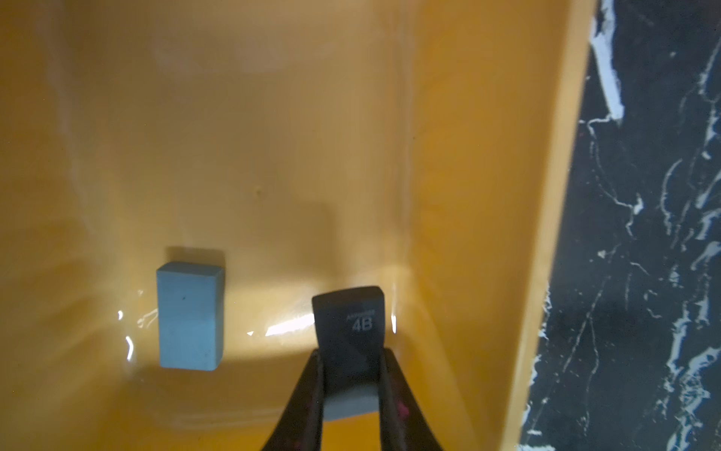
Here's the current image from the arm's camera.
Okay, and how long is the blue eraser (cm)?
Roughly 4.6 centimetres

distance camera the blue eraser
Measure in cm.
Roughly 10.7 centimetres

